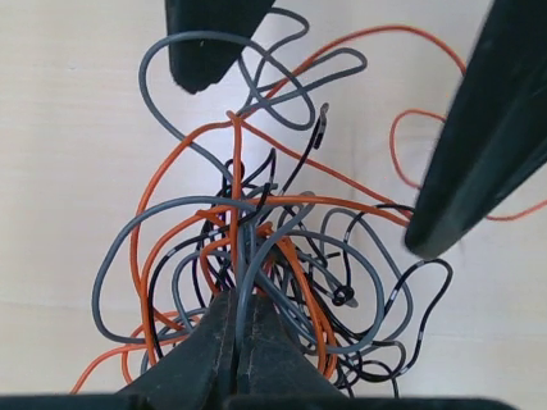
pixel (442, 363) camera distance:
24.9 cm
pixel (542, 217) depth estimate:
26.5 cm
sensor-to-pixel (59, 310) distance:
26.1 cm
